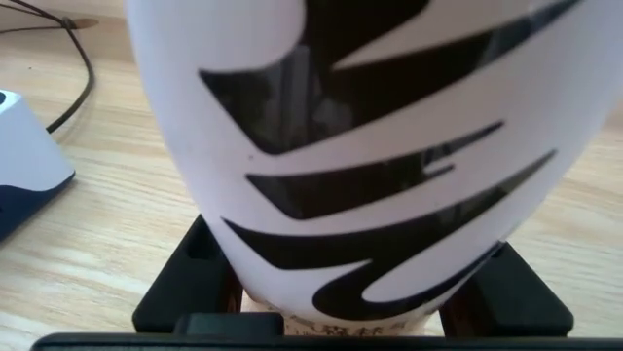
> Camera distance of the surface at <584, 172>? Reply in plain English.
Looks like 0.26 m.
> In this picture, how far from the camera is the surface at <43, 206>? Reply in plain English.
It's about 0.22 m away.
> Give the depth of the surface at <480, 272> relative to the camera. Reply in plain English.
Roughly 0.08 m.
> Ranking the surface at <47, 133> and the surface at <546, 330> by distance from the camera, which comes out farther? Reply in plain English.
The surface at <47, 133> is further away.
